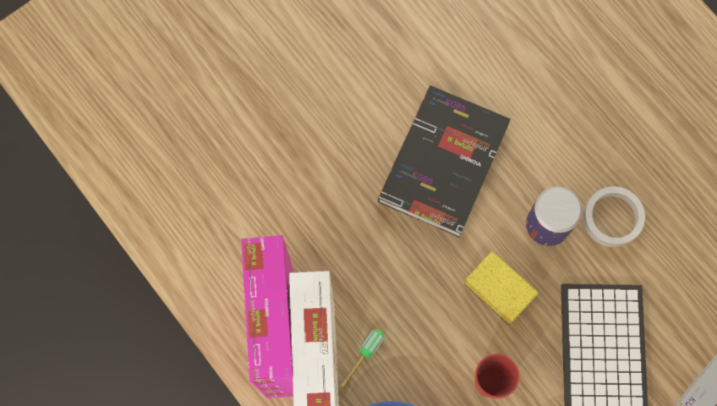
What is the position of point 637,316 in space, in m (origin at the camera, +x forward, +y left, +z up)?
(1.814, -0.448, -0.182)

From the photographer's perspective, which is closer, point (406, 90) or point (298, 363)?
point (298, 363)

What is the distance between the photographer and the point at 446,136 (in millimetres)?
1880

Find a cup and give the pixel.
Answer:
(496, 376)

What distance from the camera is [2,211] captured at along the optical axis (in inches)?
98.83

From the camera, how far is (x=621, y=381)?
1.788 m

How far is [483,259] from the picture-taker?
1.856 meters

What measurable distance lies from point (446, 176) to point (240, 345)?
1.422ft

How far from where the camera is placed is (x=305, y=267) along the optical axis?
1.853 metres

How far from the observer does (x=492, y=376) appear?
5.918 ft

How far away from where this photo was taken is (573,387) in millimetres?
1786

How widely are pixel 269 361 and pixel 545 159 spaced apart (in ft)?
2.105

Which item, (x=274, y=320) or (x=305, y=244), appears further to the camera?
(x=305, y=244)

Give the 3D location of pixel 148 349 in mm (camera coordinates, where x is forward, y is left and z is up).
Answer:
(2433, 452, -315)

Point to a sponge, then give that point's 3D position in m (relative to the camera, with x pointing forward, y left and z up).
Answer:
(500, 288), at (1.804, -0.227, -0.135)

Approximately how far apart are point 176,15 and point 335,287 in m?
0.553

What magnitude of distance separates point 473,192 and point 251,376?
0.536 meters

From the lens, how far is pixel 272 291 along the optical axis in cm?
154.5

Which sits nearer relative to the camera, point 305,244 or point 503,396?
point 503,396
